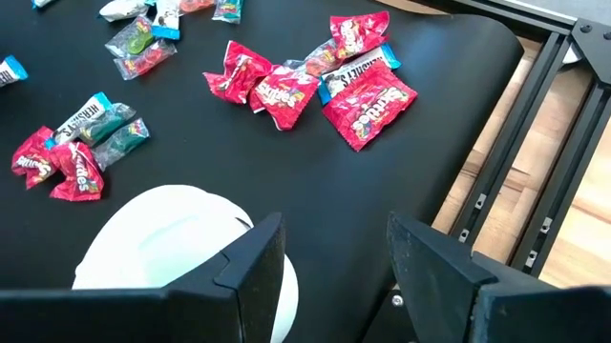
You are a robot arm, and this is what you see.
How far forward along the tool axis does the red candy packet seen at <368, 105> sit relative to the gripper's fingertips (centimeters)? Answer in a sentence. The approach depth from the fingertips to the red candy packet seen at <368, 105> is about 22.6 cm.
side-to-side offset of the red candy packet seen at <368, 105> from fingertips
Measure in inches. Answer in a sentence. To be in line with the red candy packet seen at <368, 105>, the fingertips should slide 1.9 in to the right.
